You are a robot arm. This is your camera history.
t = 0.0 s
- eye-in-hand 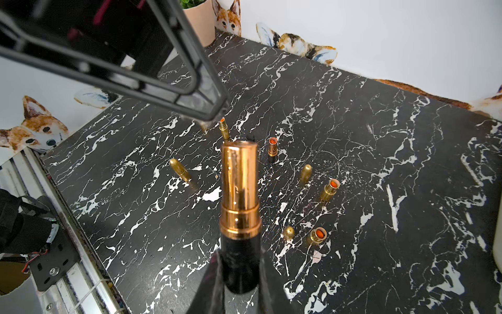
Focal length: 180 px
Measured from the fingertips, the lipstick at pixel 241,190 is 4.6 cm away.
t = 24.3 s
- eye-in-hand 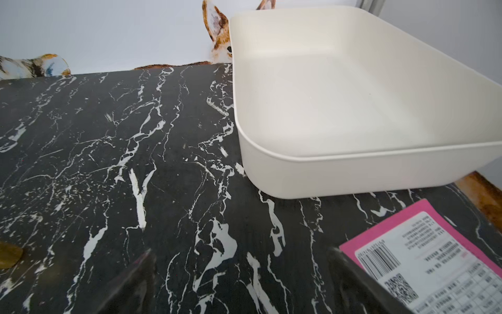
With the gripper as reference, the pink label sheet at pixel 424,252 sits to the right.
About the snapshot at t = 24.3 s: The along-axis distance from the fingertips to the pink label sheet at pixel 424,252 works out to 4.0 cm.
